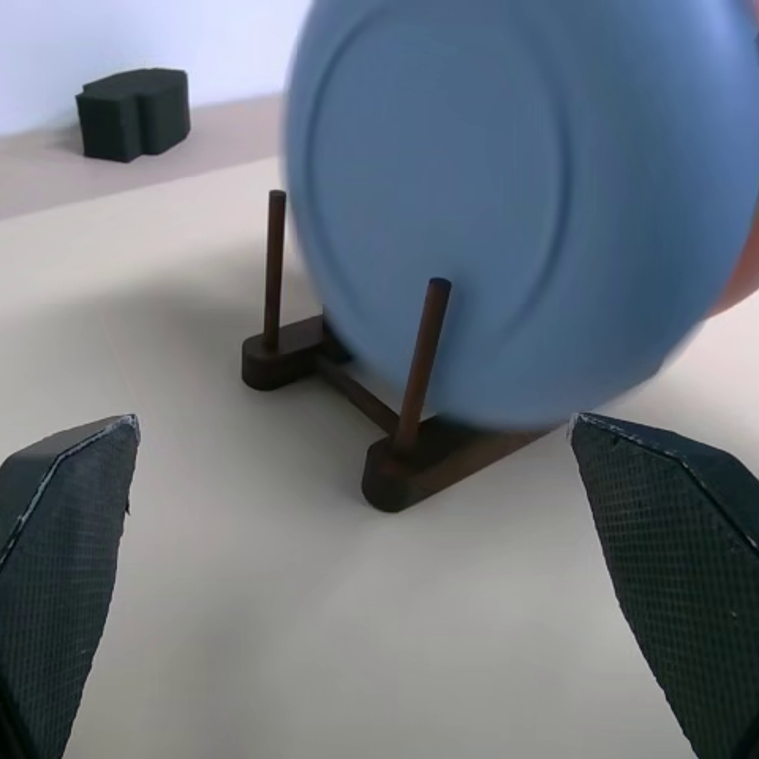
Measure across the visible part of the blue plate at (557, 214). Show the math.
Actual size ≈ 16.8 cm
Edges: (293, 214), (753, 214)
Size in the image = 753 - 293 = 460 px
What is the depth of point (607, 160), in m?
0.17
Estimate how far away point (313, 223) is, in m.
0.28
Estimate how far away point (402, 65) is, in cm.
21.1
